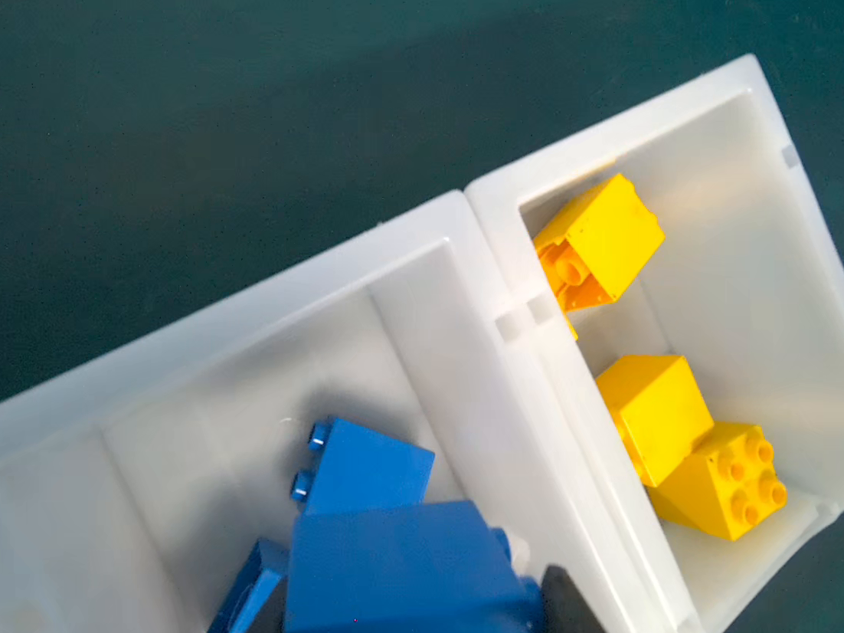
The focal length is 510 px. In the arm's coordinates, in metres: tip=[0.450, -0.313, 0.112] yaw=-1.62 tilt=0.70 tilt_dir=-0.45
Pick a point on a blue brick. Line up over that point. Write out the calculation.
Blue brick: pixel (406, 592)
Where the gripper would land: (418, 581)
Error right in the picture: about -0.006 m
Error up in the picture: about 0.005 m, after correcting for the viewing angle (in raw pixels, the point is below the landing spot)
Picture right, in the arm's axes = (cos(yaw), sin(yaw)) = (cos(-1.62), sin(-1.62)) = (-0.049, -0.999)
Picture up, in the arm's axes = (-sin(yaw), cos(yaw)) = (0.999, -0.049)
Move = error right * picture right + error up * picture up = -0.006 * (-0.049, -0.999) + 0.005 * (0.999, -0.049) = (0.005, 0.006) m
Target = tip + move = (0.450, -0.313) + (0.005, 0.006) = (0.455, -0.307) m
Length of the move = sqrt(0.005^2 + 0.006^2) = 0.008 m
Lined up to begin with (within 0.02 m)? 0.008 < 0.02, so yes
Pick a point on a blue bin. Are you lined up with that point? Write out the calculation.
Blue bin: pixel (207, 427)
Where the gripper would land: (418, 581)
Error right in the picture: about -0.042 m
Error up in the picture: about 0.020 m
Picture right, in the arm's axes = (cos(yaw), sin(yaw)) = (cos(-1.62), sin(-1.62)) = (-0.049, -0.999)
Picture up, in the arm's axes = (-sin(yaw), cos(yaw)) = (0.999, -0.049)
Move = error right * picture right + error up * picture up = -0.042 * (-0.049, -0.999) + 0.020 * (0.999, -0.049) = (0.022, 0.041) m
Target = tip + move = (0.450, -0.313) + (0.022, 0.041) = (0.472, -0.272) m
Length of the move = sqrt(0.022^2 + 0.041^2) = 0.047 m
Lined up (within 0.02 m)? 0.047 >= 0.02, so no
